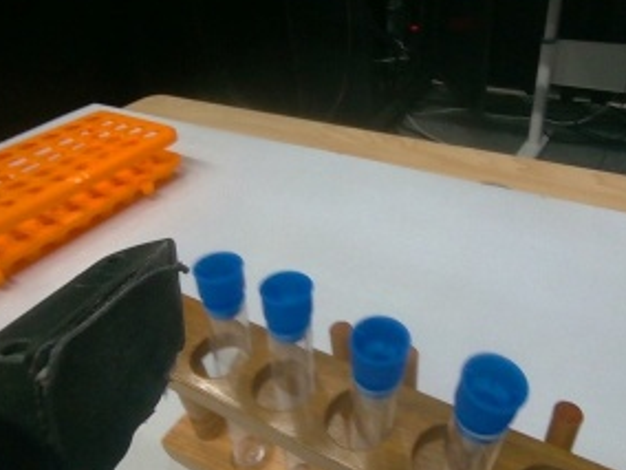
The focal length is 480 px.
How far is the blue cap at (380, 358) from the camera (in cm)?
12.6
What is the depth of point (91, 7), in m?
1.31
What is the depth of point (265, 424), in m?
0.15
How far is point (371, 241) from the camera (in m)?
0.37
